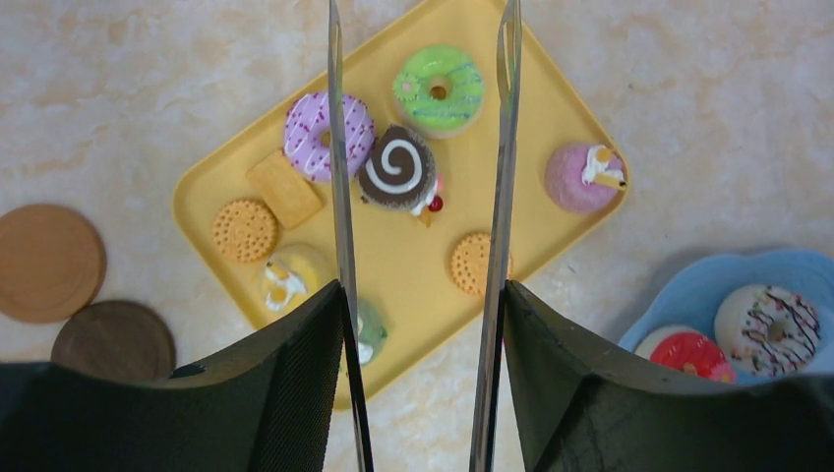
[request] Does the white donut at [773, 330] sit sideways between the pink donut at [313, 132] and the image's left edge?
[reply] No
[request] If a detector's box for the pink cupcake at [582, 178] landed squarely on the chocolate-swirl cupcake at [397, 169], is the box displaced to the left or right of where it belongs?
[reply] Left
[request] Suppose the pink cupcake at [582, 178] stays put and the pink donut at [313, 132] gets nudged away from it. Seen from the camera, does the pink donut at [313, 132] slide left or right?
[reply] Left
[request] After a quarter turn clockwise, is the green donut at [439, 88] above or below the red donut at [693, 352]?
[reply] Above
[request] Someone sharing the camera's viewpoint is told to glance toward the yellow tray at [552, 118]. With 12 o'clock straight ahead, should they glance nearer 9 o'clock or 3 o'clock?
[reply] 3 o'clock
